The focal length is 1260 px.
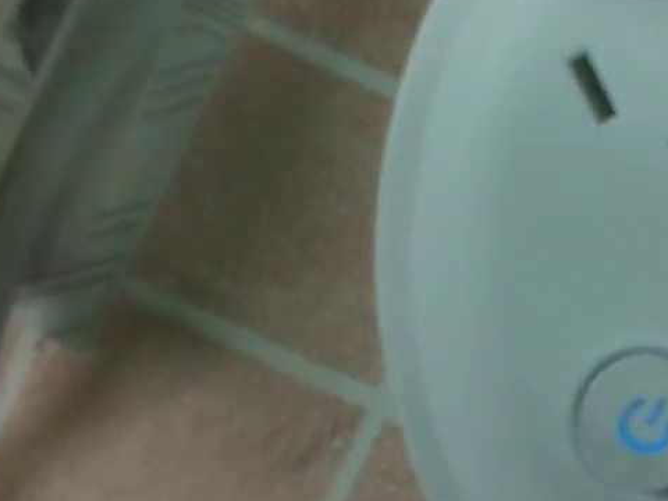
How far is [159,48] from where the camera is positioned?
171 millimetres

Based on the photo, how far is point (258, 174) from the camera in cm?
17.5

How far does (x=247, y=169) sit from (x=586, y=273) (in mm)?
58

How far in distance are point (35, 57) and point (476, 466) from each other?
0.236 feet

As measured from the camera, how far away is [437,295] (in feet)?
0.457

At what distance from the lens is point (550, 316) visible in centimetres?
13.5

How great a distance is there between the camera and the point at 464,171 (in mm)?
138

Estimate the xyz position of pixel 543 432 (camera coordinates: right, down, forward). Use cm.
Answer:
(2.3, 2.0, 13.6)

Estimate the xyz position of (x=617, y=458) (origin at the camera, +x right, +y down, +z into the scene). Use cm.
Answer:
(3.0, 2.2, 13.1)

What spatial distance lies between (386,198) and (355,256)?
0.030 meters

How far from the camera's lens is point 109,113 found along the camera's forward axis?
6.72 inches

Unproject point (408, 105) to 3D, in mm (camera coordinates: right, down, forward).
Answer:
(8, -16, 142)

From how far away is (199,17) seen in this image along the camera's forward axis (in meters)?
0.172

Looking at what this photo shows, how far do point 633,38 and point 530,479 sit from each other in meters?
0.049

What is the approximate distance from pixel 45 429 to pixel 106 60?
52 mm

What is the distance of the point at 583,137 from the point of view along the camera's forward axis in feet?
0.438

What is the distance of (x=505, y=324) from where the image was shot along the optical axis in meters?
0.136

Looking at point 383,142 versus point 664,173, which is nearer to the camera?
point 664,173

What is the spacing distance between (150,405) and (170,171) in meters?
0.032

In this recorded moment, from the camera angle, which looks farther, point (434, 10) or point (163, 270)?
point (163, 270)
